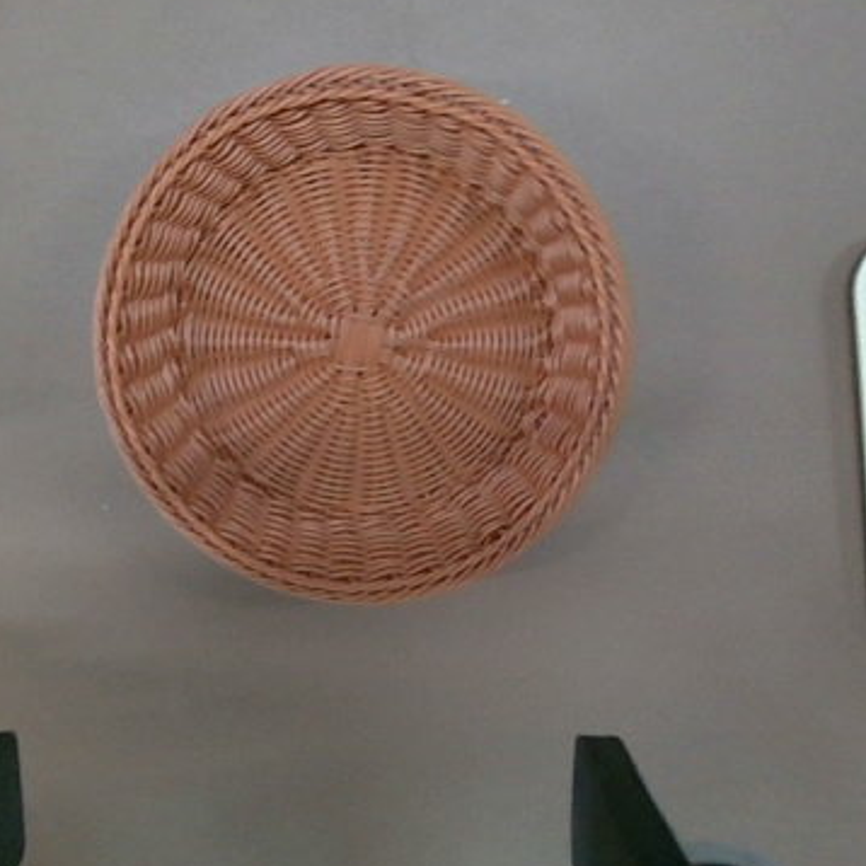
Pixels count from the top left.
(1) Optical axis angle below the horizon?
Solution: About 78°.
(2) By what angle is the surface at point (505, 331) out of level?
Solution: About 2°.
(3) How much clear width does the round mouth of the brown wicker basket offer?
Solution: About 276 mm.
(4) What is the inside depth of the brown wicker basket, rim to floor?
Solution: About 46 mm.
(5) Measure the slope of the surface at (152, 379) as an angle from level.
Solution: About 56°.
